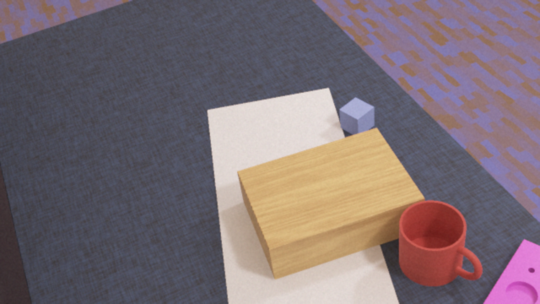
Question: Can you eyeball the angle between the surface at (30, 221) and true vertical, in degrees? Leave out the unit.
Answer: 90

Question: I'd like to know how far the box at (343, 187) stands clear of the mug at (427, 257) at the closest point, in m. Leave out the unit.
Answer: 0.01

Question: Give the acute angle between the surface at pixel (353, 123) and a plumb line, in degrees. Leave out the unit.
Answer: 0

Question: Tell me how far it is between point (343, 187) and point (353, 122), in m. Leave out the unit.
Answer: 0.19

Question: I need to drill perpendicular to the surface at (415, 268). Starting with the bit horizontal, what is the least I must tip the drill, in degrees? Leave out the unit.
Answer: 0

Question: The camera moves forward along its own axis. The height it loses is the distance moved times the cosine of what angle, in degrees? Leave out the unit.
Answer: 47

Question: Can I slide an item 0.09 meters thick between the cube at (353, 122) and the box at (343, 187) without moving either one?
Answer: no

